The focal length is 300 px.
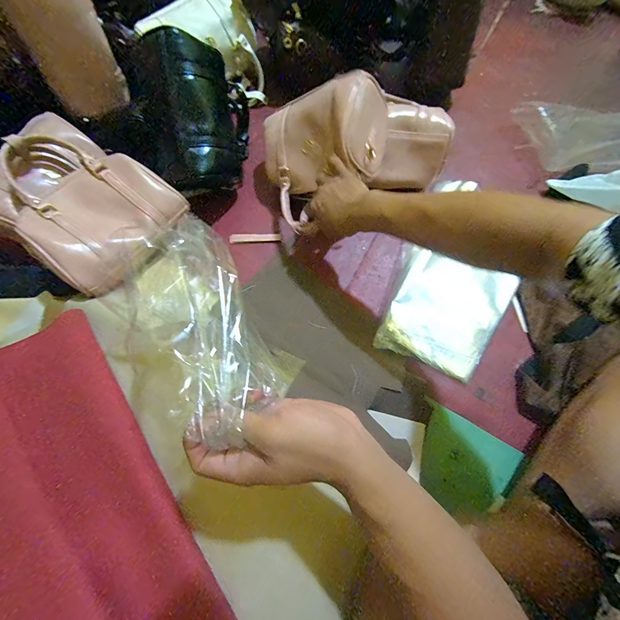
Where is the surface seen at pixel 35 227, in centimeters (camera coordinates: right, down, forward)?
(-40.0, -12.0, 44.2)

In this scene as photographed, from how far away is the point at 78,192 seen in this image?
47.6 centimetres

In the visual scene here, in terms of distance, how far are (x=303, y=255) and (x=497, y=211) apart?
35.7 centimetres

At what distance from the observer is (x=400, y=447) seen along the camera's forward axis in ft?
1.375

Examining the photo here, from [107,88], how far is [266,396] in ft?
2.420

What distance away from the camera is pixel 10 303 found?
1.833ft

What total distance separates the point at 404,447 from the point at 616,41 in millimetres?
1528

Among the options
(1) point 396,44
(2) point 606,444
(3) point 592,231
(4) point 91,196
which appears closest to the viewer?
(3) point 592,231

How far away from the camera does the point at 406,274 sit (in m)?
0.582

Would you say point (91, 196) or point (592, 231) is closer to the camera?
point (592, 231)

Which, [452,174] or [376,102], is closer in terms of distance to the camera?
[376,102]

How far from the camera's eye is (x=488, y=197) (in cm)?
31.0

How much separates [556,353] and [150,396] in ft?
2.102

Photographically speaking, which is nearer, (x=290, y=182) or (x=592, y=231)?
(x=592, y=231)

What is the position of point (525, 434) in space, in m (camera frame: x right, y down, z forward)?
(0.356, 0.207, 0.502)

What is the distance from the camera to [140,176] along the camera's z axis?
0.497m

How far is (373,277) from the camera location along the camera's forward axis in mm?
593

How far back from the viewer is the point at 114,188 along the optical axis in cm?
48.7

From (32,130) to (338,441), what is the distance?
2.434ft

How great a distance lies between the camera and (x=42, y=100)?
0.603 m

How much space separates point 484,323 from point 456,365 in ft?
0.301

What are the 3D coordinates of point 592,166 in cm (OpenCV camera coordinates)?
(67.8, -34.4, 72.8)

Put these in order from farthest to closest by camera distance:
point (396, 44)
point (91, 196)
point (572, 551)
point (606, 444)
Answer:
point (396, 44) > point (91, 196) > point (606, 444) > point (572, 551)
